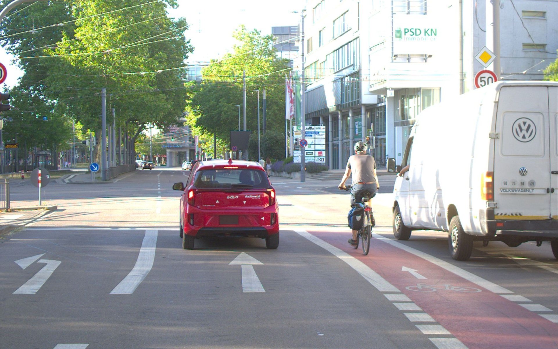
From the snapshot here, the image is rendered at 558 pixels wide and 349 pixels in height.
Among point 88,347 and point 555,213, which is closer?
point 88,347

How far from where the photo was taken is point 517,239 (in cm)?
1516

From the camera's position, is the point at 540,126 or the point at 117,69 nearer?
the point at 540,126

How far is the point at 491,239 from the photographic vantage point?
14.8m

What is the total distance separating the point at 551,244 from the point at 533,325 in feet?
20.0

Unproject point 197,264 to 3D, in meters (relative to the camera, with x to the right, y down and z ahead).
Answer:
(-1.15, 1.34, 14.34)

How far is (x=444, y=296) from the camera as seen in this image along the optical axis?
11275mm

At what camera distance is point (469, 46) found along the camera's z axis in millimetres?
75399

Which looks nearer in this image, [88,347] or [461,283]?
[88,347]

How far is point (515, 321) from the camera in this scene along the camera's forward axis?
9.55m

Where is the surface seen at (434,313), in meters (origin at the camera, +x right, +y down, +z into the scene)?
(1.59, 1.43, 10.03)

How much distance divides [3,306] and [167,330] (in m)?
2.30

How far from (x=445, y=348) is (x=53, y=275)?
6388mm

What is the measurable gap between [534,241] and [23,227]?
1108 cm

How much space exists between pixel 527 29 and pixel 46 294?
6760cm

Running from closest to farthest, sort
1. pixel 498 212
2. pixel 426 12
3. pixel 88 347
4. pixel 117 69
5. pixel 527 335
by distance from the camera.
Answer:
pixel 88 347, pixel 527 335, pixel 498 212, pixel 117 69, pixel 426 12

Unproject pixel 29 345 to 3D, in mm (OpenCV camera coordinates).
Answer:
(-2008, 1408, 8070)

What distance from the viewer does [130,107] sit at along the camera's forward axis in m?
75.6

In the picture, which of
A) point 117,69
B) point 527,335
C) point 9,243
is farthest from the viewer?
point 117,69

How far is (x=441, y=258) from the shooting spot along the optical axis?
1564 cm

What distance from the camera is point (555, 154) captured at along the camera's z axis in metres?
13.8

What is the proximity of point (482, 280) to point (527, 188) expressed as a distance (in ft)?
5.26

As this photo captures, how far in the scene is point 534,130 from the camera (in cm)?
1375
